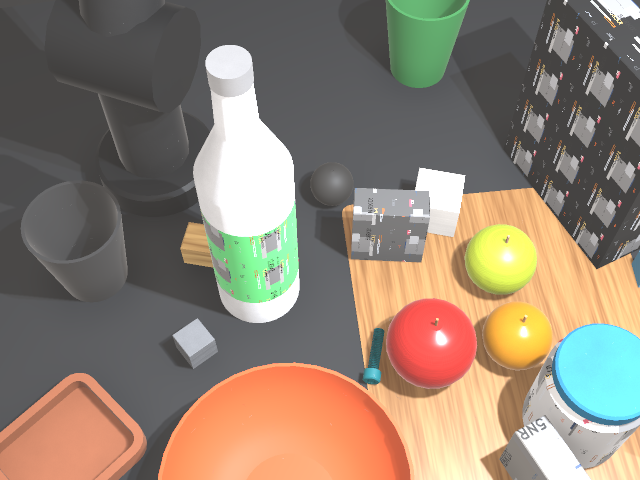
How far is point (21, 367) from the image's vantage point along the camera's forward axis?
75.5cm

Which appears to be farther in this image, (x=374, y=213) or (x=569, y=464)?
(x=374, y=213)

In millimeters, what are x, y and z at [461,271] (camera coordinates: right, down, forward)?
(135, 30, 804)

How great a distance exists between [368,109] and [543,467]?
434 mm

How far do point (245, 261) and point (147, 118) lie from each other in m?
0.17

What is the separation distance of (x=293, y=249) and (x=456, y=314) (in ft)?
0.48

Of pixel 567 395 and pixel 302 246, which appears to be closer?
pixel 567 395

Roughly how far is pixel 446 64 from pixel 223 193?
39.9 centimetres

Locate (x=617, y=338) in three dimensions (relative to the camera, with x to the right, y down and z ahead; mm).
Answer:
(226, 75, 641)

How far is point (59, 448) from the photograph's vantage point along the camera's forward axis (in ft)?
2.34

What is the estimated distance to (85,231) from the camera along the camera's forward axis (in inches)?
31.29

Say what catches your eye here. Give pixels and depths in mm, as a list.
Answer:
- block (195, 343): 737 mm
- bolt (374, 359): 743 mm

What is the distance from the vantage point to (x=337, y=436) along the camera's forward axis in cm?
70.6

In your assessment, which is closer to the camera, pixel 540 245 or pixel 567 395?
pixel 567 395

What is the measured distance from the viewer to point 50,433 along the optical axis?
0.72m

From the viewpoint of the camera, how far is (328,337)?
0.77 m

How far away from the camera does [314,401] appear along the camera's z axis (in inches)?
27.90

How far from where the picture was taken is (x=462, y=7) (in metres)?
0.84
